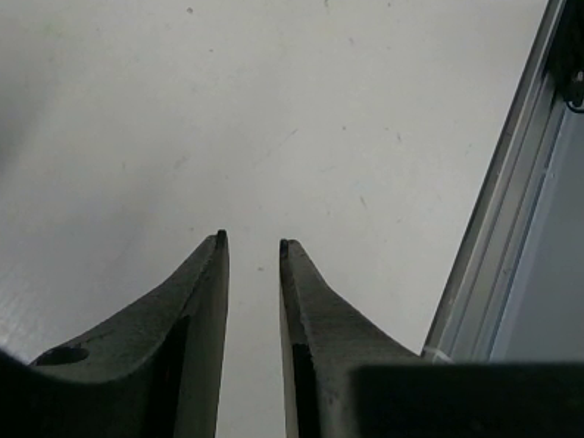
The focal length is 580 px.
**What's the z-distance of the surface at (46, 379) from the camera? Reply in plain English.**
It's 1.6 inches away.

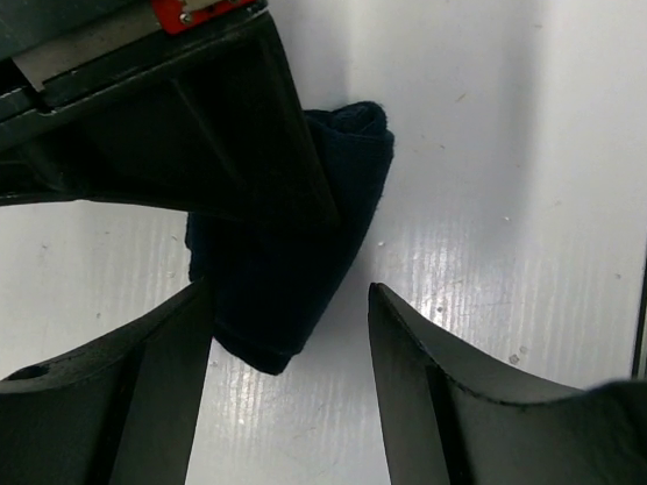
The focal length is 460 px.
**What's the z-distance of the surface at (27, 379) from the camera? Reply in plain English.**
It's 2.6 inches away.

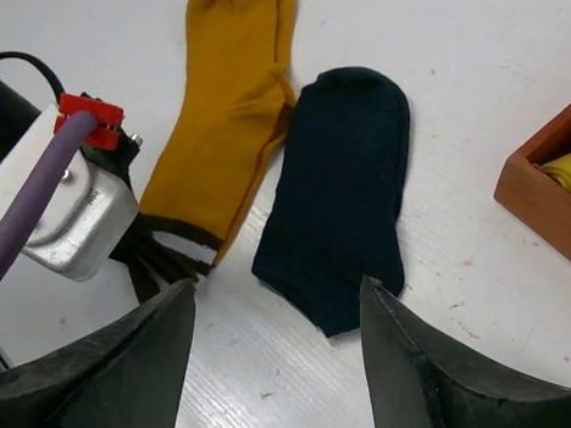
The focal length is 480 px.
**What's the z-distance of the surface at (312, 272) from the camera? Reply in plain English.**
It's 11.7 inches away.

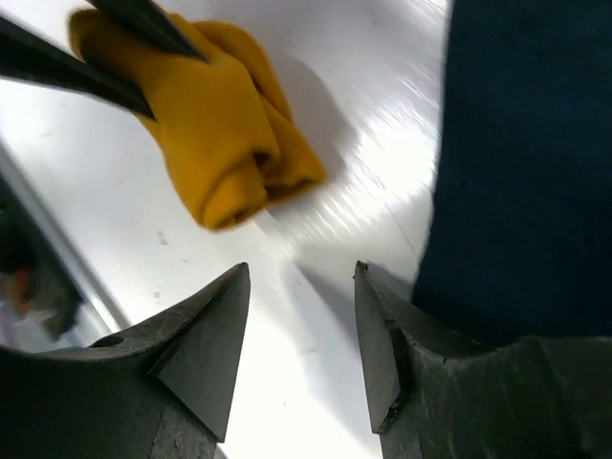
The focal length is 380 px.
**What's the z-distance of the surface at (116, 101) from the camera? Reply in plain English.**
It's 4.8 inches away.

